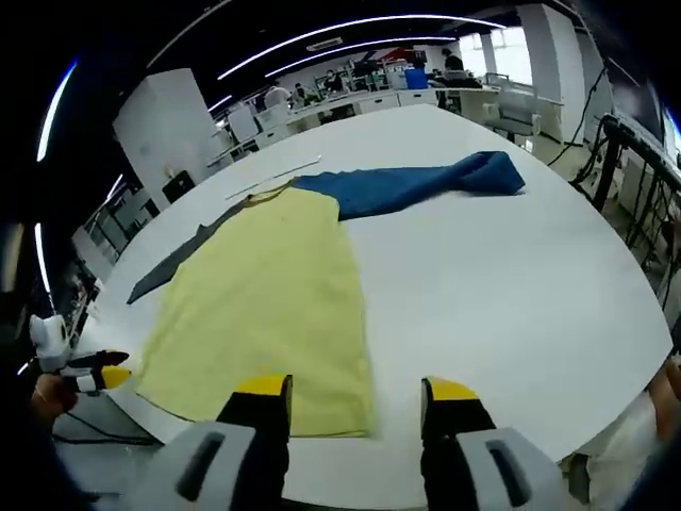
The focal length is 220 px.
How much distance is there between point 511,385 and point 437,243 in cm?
14.7

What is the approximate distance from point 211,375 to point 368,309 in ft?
0.562

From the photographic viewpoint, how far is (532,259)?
16.2 centimetres

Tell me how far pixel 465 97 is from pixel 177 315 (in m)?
3.613

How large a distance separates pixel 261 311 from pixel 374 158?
35.7cm

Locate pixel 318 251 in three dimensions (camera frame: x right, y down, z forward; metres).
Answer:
(-0.038, -0.025, 0.246)

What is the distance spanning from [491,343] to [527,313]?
0.139 feet

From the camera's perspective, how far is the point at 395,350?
0.502 ft

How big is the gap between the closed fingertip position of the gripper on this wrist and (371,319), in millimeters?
51

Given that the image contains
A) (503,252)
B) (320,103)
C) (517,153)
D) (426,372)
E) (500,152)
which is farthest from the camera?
(320,103)

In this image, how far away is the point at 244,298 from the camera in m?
0.233

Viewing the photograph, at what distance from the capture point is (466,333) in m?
0.144

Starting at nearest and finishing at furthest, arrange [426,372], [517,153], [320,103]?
1. [426,372]
2. [517,153]
3. [320,103]

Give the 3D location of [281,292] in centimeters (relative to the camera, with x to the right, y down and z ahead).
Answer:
(-7.3, 1.8, 22.2)

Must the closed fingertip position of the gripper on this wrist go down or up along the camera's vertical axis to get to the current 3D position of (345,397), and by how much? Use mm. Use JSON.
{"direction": "down", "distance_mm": 29}

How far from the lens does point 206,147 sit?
1.894m

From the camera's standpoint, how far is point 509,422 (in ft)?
0.303

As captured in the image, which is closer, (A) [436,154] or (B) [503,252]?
(B) [503,252]

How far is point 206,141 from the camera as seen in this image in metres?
1.836

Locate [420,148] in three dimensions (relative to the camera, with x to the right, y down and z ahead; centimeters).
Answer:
(13.8, -25.5, 38.9)

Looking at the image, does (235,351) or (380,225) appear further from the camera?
(380,225)

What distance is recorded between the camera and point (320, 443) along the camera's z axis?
0.121 meters

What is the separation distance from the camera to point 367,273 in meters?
0.209

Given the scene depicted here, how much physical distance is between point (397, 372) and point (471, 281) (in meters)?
0.096

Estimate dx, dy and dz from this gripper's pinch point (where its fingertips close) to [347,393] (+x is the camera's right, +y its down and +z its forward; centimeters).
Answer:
(-1.5, 2.7, 1.2)

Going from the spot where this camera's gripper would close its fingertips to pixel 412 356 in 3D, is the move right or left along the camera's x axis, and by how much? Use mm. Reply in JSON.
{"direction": "right", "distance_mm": 30}

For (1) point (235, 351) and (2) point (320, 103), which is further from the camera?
(2) point (320, 103)
